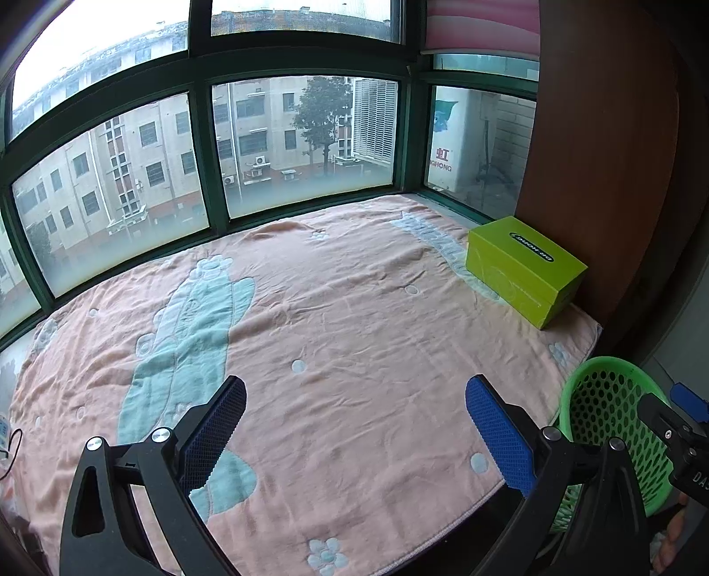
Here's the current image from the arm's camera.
Q1. Find the depth of pixel [442, 141].
A1. approximately 37.1 in

Q2. Find the depth of pixel [528, 119].
A2. approximately 32.1 in

Q3. Find the depth of pixel [343, 154].
A3. approximately 29.0 in

Q4. Find the depth of pixel [192, 404].
A4. approximately 11.5 in

Q5. Find the depth of pixel [177, 113].
A5. approximately 16.5 in

Q6. Find the depth of pixel [241, 396].
A6. approximately 4.1 in

Q7. Estimate the camera's range to pixel [364, 449].
A7. approximately 10.3 in

Q8. What's the spatial distance between pixel [528, 119] and pixel [364, 449]?
A8. approximately 53.0 in

